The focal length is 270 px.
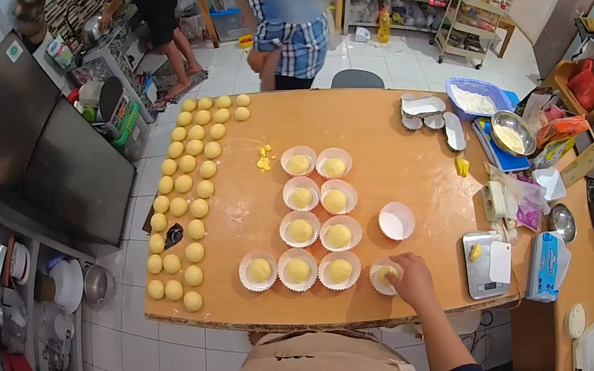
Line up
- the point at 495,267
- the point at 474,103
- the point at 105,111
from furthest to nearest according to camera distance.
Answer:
the point at 105,111 → the point at 474,103 → the point at 495,267

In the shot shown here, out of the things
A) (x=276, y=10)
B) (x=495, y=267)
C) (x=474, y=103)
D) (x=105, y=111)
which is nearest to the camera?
(x=495, y=267)

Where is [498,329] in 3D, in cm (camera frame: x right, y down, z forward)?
(106.4, 76.4, 100.3)

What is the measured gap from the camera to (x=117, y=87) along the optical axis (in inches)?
52.85

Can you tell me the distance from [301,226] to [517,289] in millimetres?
621

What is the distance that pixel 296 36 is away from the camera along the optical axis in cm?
80.7

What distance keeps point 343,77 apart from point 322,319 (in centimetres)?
109.7

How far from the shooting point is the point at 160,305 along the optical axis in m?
0.587

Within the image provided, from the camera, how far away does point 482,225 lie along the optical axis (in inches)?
24.29

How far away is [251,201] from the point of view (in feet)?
2.343

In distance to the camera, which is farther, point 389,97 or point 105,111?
point 105,111

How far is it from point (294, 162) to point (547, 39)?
11.145ft

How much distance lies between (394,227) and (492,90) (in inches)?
26.64

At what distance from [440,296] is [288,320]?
36.8 cm

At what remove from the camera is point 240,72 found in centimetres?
203.3

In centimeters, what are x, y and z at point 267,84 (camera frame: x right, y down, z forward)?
(-11.5, -38.0, 96.9)

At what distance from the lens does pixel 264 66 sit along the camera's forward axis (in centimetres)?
92.3

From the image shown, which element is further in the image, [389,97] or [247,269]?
[389,97]

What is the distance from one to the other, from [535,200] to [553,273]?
214 millimetres

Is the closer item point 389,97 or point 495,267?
point 495,267

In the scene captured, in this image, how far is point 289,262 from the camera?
24.09 inches

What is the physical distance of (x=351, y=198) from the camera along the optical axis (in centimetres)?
67.7

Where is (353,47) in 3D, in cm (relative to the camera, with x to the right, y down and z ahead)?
(46.9, -121.1, 212.0)
